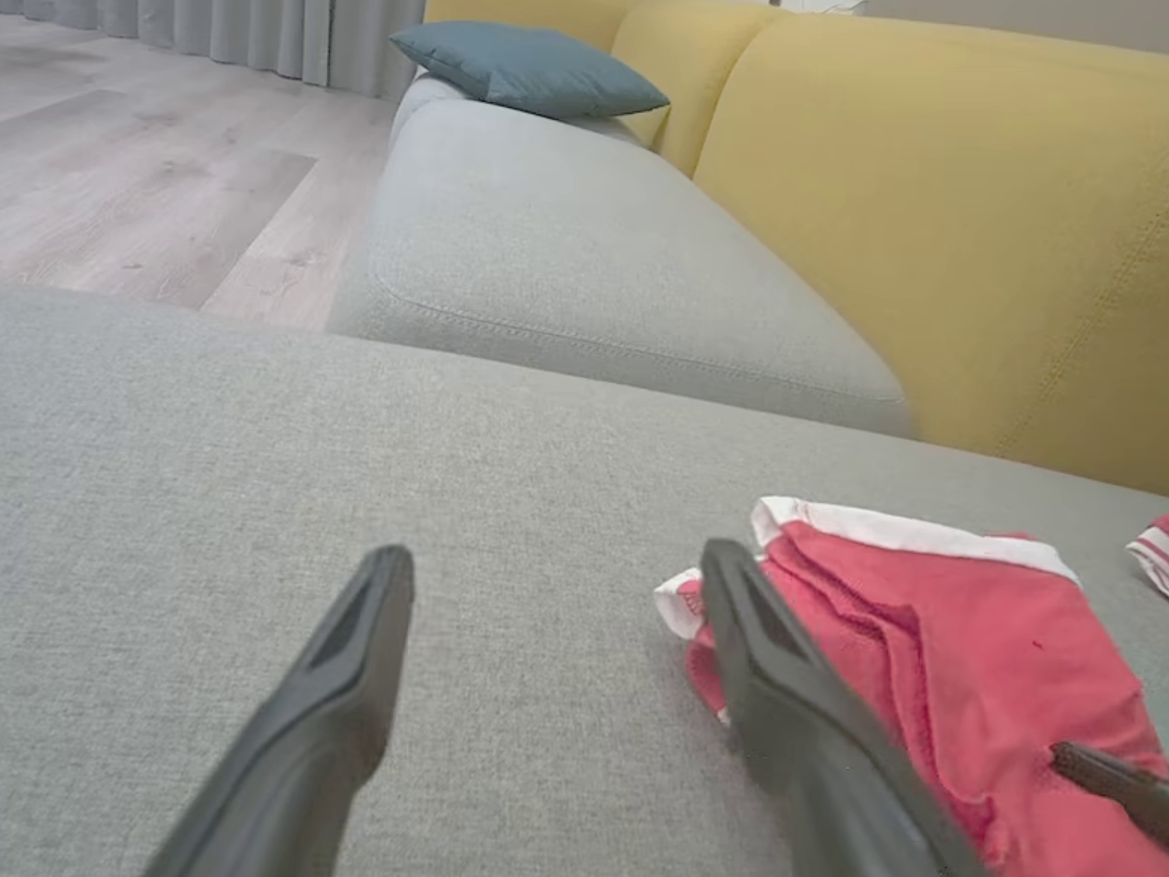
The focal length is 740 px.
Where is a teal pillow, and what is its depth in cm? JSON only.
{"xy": [528, 69], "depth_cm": 154.6}
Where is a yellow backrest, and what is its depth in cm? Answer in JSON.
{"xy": [1096, 224], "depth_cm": 60.7}
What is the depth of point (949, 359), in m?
0.74
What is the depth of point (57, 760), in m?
0.18
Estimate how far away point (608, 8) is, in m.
2.50
